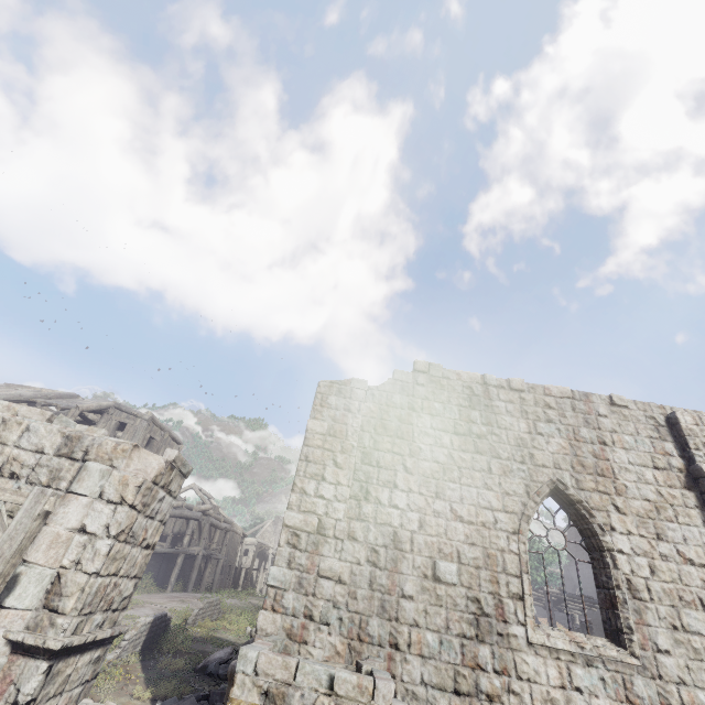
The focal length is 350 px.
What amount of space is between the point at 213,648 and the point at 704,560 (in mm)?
15653

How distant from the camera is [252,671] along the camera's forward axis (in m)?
4.55

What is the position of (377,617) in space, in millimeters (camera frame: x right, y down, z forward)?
(490, 5237, 6969)

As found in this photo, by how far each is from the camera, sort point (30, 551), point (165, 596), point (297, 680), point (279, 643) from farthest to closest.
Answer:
point (165, 596)
point (30, 551)
point (279, 643)
point (297, 680)

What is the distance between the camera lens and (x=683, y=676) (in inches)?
261

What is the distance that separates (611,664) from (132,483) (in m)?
10.2

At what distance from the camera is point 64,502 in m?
7.06

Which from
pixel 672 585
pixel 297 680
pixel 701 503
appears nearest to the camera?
pixel 297 680

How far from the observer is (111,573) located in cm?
732

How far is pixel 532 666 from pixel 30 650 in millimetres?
8927

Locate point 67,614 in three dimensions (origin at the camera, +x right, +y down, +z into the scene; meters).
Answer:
(-5.09, 4.68, 6.30)

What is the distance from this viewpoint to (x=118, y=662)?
1043cm

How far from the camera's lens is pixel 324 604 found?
680cm

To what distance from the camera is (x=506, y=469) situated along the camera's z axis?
874cm

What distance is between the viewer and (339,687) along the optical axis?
4.44 m

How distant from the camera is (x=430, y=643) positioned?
6789mm

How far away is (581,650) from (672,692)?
5.30 feet

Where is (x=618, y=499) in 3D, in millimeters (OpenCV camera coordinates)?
(6338, 3504, 8398)

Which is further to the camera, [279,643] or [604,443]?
[604,443]

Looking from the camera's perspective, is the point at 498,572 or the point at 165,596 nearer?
the point at 498,572

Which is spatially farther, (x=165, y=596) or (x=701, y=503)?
(x=165, y=596)

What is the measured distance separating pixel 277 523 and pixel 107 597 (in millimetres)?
63671

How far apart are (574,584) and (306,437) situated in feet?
142
